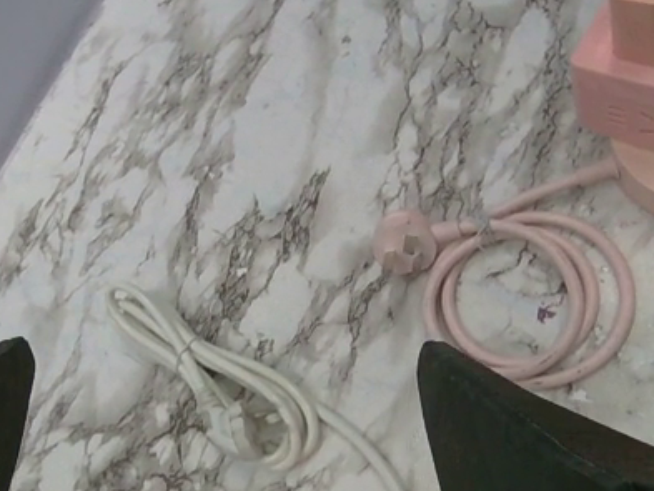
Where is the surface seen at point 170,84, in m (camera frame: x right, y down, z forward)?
(-0.132, -0.136, 0.546)

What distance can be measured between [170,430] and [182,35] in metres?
0.334

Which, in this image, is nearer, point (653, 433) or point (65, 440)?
point (653, 433)

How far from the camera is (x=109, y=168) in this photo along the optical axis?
0.541 meters

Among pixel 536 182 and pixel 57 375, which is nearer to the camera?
pixel 536 182

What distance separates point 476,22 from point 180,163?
0.775 feet

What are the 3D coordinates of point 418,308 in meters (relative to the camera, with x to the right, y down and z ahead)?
(0.053, 0.038, 0.392)

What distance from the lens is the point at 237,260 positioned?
455 mm

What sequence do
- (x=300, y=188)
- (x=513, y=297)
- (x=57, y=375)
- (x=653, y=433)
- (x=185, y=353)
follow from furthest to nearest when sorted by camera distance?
(x=57, y=375) > (x=300, y=188) > (x=185, y=353) > (x=513, y=297) > (x=653, y=433)

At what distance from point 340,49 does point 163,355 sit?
25.3cm

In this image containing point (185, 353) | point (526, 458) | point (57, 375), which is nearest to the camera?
point (526, 458)

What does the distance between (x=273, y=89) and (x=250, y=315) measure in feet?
0.578

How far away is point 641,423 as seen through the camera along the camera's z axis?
0.328m

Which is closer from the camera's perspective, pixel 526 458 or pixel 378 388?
pixel 526 458

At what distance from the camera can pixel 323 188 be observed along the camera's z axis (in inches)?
17.59

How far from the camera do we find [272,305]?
431 millimetres

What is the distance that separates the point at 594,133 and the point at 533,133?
33mm

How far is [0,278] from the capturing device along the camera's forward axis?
1.805 ft

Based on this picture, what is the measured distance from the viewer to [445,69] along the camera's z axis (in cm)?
44.3

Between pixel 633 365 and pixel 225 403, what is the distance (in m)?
0.220

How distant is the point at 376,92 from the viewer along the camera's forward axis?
458 millimetres

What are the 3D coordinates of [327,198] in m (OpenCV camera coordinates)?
(-0.001, -0.031, 0.443)

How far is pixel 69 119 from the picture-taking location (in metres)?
0.587
